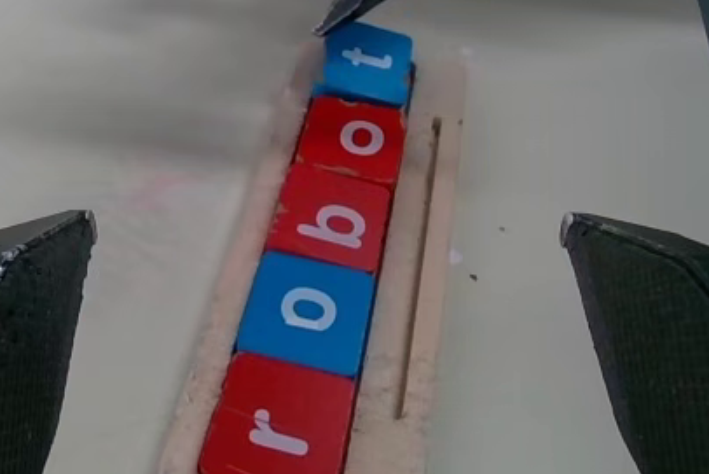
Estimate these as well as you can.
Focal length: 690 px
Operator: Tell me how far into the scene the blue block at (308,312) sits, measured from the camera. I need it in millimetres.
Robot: Roughly 164 millimetres.
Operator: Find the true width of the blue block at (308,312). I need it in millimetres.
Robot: 29 millimetres wide.
